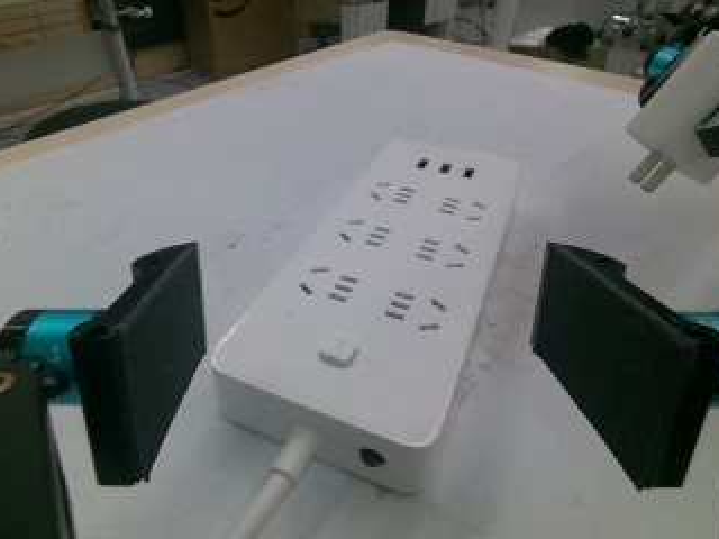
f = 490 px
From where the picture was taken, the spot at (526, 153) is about 38.0 centimetres away.
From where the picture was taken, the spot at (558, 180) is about 35.0 centimetres away.
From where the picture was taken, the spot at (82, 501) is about 16.1 centimetres away.
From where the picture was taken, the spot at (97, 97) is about 199.2 centimetres away.
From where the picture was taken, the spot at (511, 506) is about 17.0 centimetres away.
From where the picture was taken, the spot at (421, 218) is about 25.2 centimetres away.
